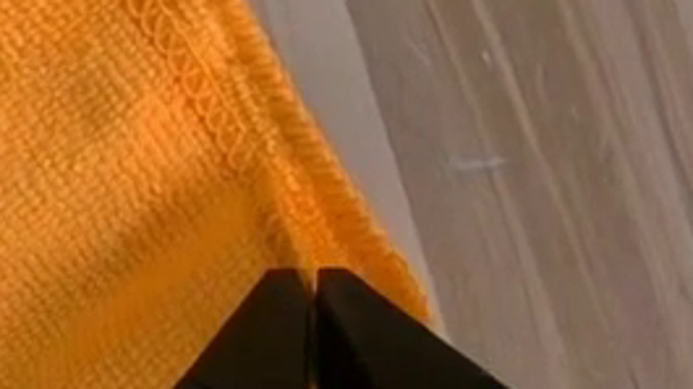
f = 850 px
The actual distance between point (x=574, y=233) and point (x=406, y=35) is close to 4 centimeters.
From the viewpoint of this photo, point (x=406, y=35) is 14 centimeters away.
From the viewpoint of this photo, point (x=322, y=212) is 13 centimeters away.
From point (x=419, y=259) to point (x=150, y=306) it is 4 centimeters.
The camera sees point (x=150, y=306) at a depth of 13 centimeters.
